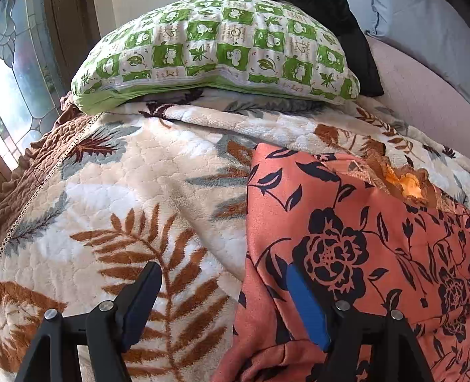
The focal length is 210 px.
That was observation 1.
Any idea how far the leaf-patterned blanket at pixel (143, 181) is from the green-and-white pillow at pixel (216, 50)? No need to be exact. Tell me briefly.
Around 20 centimetres.

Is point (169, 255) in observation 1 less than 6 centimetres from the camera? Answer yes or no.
no

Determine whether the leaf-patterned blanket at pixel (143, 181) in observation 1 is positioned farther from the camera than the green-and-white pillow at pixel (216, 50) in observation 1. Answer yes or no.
no

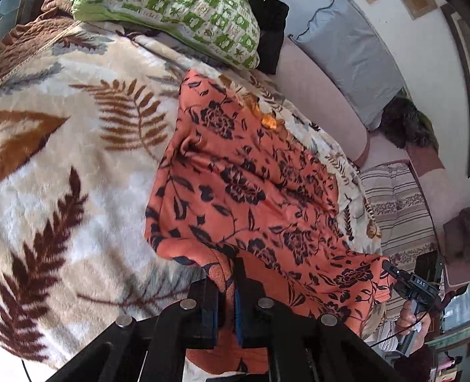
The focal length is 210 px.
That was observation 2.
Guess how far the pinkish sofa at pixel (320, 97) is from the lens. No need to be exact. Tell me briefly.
Estimated at 68 centimetres.

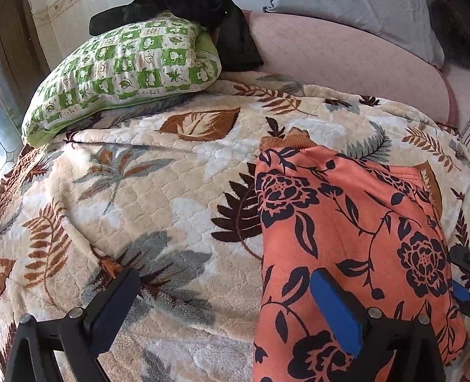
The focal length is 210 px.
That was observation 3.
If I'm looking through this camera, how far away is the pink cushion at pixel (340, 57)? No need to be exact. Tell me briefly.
Roughly 36 centimetres.

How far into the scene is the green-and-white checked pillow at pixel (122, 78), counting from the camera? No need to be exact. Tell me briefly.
It's roughly 30 centimetres from the lens.

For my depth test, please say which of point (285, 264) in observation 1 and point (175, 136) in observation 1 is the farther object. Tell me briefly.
The more distant is point (175, 136) in observation 1.

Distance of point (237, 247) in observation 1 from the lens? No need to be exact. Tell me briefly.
16 centimetres, roughly.

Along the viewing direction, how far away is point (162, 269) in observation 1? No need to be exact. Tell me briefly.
Roughly 14 centimetres from the viewpoint.

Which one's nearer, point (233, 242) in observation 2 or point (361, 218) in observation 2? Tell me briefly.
Point (233, 242) in observation 2 is in front.

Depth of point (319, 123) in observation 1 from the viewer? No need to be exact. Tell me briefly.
I'd say 29 centimetres.

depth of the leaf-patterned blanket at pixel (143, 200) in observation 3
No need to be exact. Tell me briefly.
About 23 centimetres from the camera.

